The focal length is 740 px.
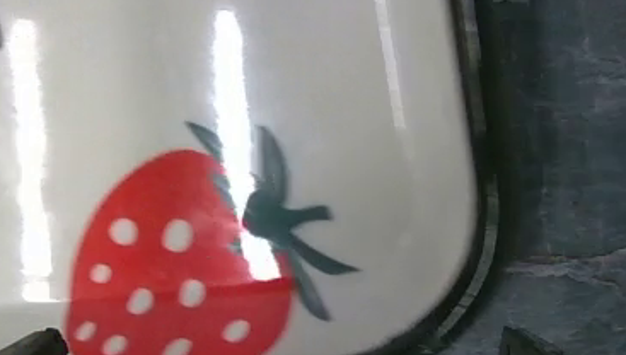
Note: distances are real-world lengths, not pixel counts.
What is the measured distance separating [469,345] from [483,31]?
0.073 m

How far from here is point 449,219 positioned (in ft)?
0.561

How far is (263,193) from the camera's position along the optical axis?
0.185 m

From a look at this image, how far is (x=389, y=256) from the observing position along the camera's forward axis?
0.583ft

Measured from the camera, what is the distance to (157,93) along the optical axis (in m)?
0.188

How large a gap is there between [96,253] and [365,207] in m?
0.081

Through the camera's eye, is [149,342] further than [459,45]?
Yes

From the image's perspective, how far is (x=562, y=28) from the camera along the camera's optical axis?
0.510 ft

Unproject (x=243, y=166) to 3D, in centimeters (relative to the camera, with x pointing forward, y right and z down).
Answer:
(18.4, -1.7, -0.2)

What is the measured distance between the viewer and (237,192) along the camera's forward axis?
0.187 meters

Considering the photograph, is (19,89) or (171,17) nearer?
(171,17)

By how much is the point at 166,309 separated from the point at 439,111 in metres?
0.093

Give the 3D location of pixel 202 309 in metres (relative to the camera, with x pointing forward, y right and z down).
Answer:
(0.198, -0.030, 0.036)

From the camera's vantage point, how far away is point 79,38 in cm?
19.2

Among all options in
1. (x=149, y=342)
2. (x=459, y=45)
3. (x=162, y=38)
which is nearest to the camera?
(x=459, y=45)

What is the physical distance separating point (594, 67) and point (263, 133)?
2.95 inches

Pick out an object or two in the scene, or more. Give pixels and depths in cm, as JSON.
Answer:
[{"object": "white strawberry tray", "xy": [128, 52], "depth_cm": 18.8}]

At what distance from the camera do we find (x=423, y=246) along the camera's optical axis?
0.573 ft
